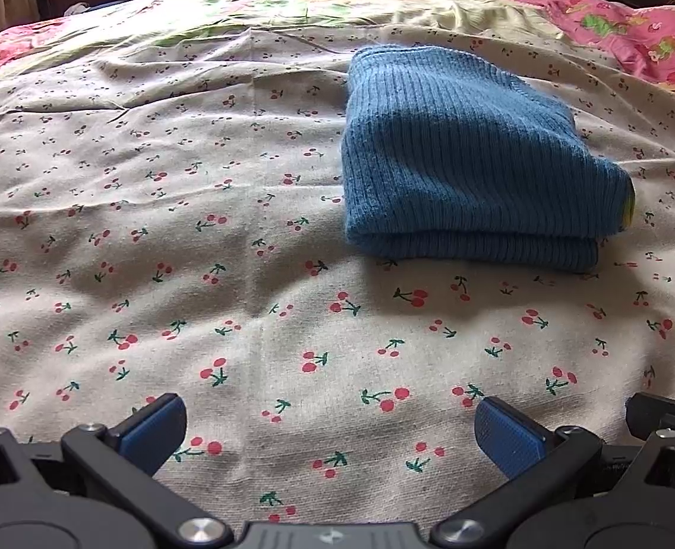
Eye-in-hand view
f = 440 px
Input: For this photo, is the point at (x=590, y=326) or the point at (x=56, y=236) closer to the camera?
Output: the point at (x=590, y=326)
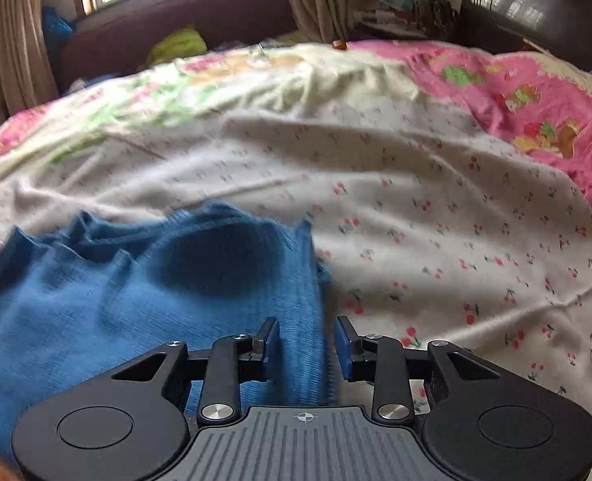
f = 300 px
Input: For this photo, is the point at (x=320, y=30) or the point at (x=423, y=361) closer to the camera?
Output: the point at (x=423, y=361)
